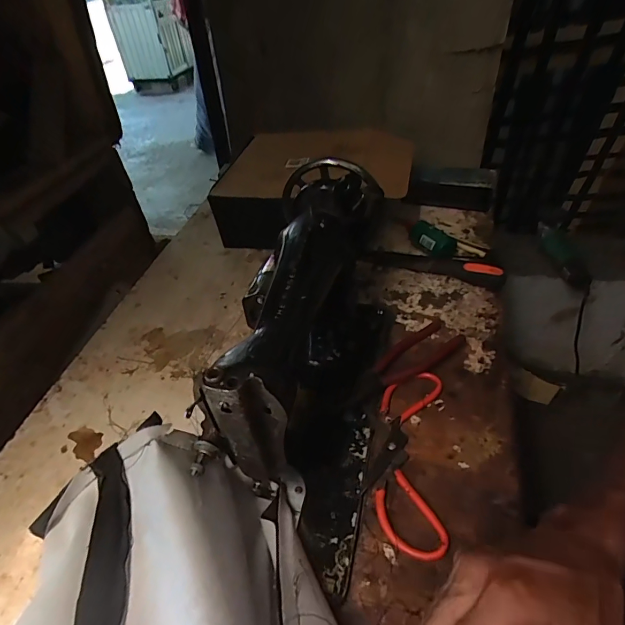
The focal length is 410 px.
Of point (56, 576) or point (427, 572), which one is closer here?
point (56, 576)

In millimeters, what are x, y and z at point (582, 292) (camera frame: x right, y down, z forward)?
(762, -55, 1163)

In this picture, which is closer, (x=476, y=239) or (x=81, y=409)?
(x=81, y=409)

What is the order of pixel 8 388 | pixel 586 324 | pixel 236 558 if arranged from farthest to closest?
pixel 586 324 → pixel 8 388 → pixel 236 558

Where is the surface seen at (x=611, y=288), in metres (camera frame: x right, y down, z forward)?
(0.827, -0.066, 1.141)

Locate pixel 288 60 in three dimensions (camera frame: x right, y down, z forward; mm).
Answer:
(-61, -641, 1052)

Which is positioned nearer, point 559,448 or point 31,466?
point 31,466

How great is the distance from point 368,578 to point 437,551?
0.215 feet

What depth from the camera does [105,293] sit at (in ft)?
2.695

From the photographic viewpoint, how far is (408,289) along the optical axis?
2.068 feet

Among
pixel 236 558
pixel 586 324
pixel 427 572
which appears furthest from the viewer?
pixel 586 324

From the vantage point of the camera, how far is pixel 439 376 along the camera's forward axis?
506 mm

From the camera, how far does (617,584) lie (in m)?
0.235

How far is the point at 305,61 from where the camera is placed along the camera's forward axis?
1123 millimetres

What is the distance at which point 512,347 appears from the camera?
4.449 ft

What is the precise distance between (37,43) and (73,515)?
29.10 inches

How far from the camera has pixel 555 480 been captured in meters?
1.290

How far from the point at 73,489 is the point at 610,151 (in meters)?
1.520

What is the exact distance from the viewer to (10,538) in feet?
1.373

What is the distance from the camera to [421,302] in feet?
1.999

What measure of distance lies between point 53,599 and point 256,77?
119.2 cm

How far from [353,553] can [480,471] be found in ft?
0.496

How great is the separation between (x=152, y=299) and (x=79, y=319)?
220 millimetres
